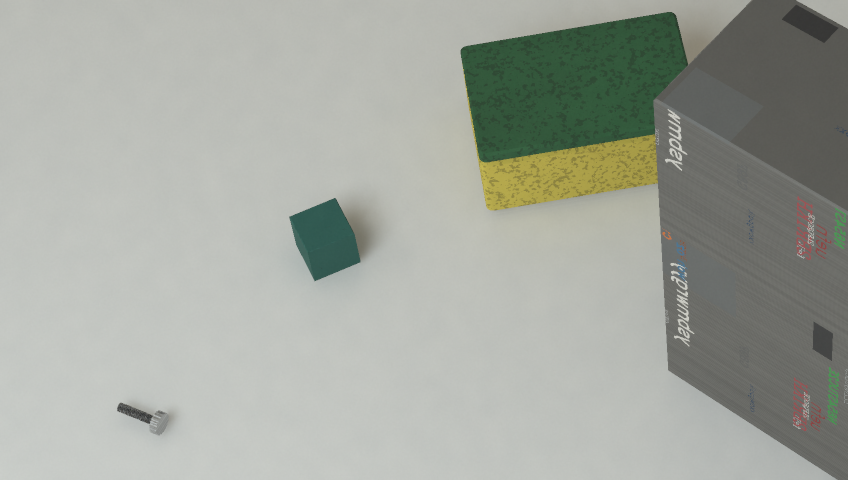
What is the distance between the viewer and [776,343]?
95.2cm

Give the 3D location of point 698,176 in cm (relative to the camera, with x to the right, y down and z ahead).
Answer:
(9.7, -2.2, 90.6)

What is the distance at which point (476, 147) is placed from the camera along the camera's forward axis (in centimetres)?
108.4

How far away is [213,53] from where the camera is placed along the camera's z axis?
115.5 cm

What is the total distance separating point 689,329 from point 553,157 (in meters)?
0.108

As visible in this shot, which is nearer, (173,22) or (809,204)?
(809,204)

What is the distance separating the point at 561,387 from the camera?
103.3 cm

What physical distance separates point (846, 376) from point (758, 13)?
136 millimetres

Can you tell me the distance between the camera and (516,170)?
41.92 inches

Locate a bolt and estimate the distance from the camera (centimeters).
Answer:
(153, 420), 103.4 centimeters

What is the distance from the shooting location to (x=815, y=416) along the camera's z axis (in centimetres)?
97.0

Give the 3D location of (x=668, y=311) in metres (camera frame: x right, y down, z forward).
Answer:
(0.094, 0.028, 0.995)

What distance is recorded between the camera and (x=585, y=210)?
1.083 meters

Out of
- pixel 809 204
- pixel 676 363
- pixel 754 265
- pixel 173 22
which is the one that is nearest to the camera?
pixel 809 204

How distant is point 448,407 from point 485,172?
0.101 meters

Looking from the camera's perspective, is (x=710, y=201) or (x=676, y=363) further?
(x=676, y=363)

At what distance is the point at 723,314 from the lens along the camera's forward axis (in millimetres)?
965
